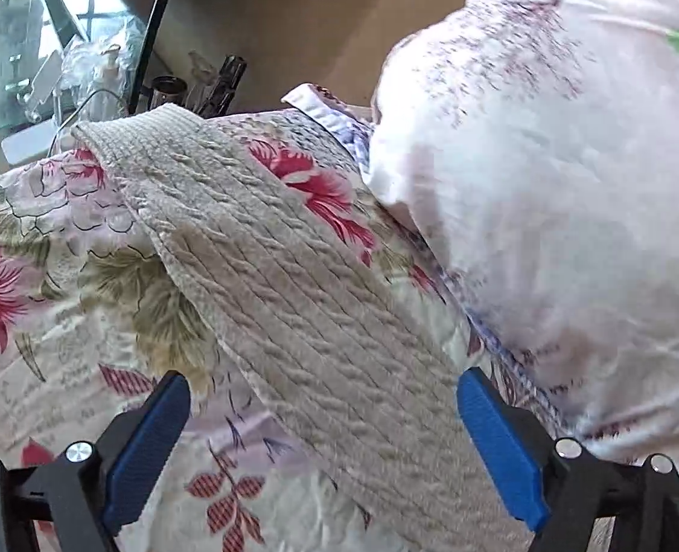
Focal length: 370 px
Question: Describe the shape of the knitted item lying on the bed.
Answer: A long, flat strip

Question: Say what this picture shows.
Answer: A beige cable-knit item lies on a flower-patterned bedspread beside a pale pillow, with two blue-padded gripper fingers in the foreground.

Question: The surface at <369, 41>: how much farther than the surface at <394, 310> in centimeters?
Answer: 16.1

Question: Tell me: the large pale pink pillow near <600, 185> or the surface at <34, 422>, which is nearer the camera?
Answer: surface at <34, 422>

Question: Tell which is farther away: the surface at <172, 127> or the surface at <264, 516>.
Answer: surface at <172, 127>

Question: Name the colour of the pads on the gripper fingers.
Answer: Blue

Question: What's the depth to the long beige knit garment near <304, 318> in centimeters?
Answer: 18.0

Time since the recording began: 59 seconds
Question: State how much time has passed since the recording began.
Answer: 59 seconds have passed since the recording began.

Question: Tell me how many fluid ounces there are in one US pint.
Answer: There are 16 US fluid ounces in one US pint.

